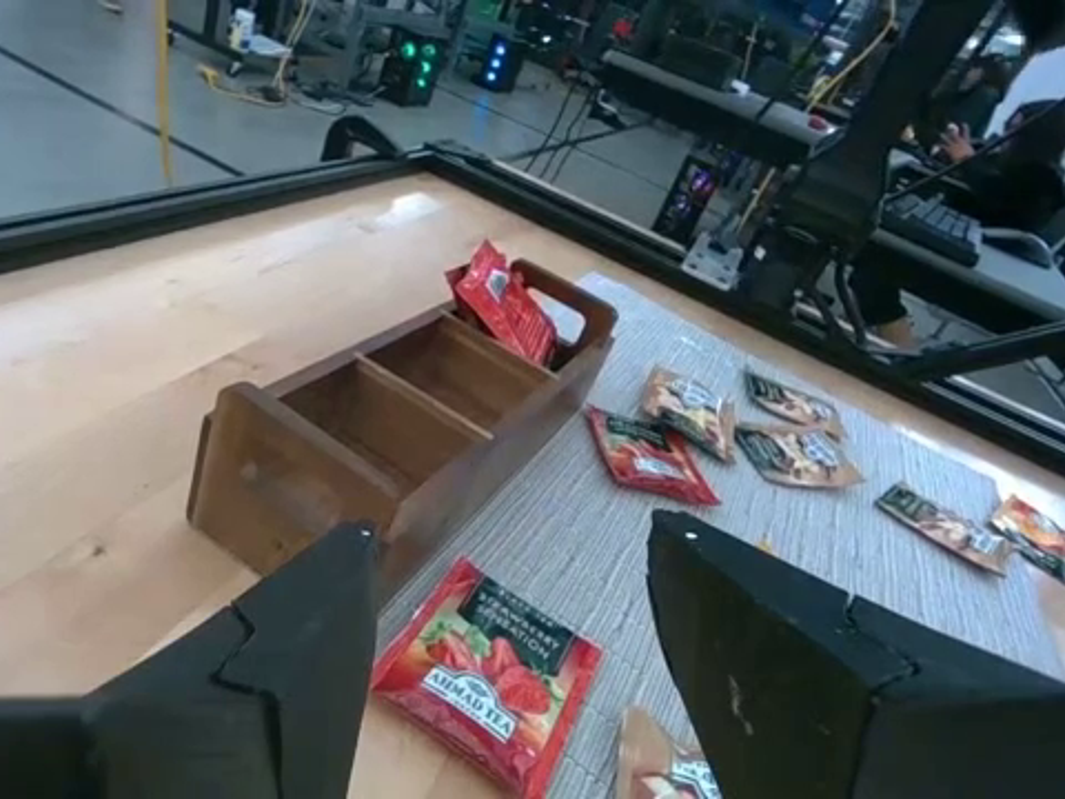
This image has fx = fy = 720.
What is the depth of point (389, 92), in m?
4.125
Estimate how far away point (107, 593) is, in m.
0.232
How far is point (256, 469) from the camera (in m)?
0.244
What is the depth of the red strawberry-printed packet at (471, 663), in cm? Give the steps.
Actual size: about 6.5 cm
Opposite edges: (410, 623), (571, 729)
Size in pixels = sqrt((571 - 410)^2 + (729 - 623)^2) = 193 px
Distance from the camera = focal length * actual size / size in pixels = 720 * 6.5 / 193 = 24.2 cm
